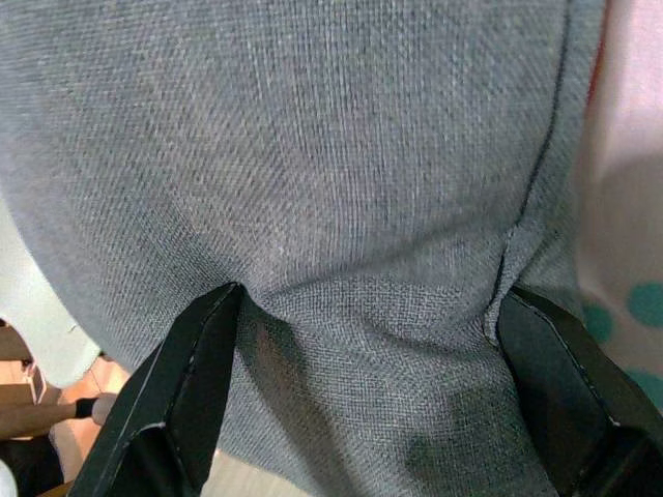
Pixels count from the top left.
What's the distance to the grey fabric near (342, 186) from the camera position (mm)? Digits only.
73

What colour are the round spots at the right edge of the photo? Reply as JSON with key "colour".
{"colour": "teal"}

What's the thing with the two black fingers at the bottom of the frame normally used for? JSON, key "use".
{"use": "gripping and picking up objects"}

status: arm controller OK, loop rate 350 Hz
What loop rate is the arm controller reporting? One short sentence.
The arm controller is reporting a loop rate of 350 Hz.

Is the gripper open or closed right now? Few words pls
Partly open, cloth between fingers

